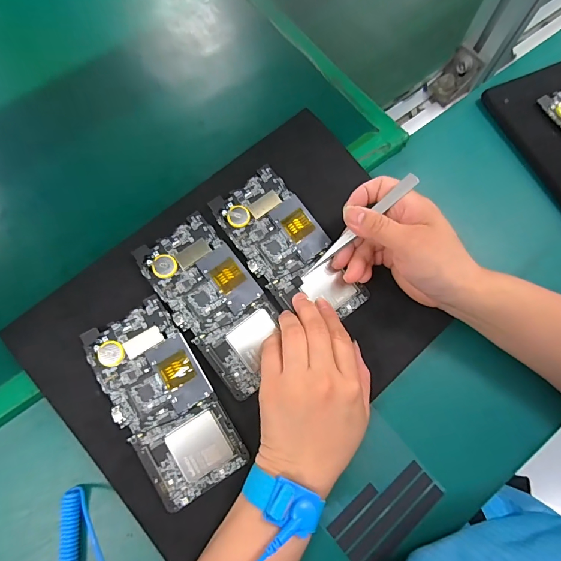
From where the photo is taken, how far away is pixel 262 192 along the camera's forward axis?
32.6 cm

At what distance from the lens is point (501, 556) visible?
0.706ft

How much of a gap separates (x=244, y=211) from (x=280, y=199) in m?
0.034

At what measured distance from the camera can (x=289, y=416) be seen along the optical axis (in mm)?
245

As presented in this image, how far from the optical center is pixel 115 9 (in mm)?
627

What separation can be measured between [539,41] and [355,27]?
22.3cm

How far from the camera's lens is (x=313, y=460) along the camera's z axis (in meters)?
0.242

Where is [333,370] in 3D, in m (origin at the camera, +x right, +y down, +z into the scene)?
(0.039, 0.065, 0.256)

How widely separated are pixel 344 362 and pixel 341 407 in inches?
1.32

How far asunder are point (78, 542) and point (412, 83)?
54.4 centimetres

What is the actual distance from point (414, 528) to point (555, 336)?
189mm

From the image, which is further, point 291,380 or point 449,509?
point 449,509

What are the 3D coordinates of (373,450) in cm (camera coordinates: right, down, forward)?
(7.9, 14.5, 30.2)

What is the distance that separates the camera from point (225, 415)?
28.9 cm

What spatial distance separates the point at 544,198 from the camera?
368 millimetres

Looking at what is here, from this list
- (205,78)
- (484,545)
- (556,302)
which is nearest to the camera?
(484,545)

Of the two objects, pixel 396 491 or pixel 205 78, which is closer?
pixel 396 491

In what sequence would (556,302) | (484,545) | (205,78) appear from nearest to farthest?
(484,545), (556,302), (205,78)

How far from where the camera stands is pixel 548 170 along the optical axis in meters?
0.364

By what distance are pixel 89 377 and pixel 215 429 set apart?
4.28 inches

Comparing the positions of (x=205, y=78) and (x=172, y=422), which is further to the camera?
(x=205, y=78)

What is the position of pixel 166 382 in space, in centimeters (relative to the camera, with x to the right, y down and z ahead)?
(-9.3, 8.2, 28.7)

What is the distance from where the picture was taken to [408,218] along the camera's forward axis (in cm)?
27.7
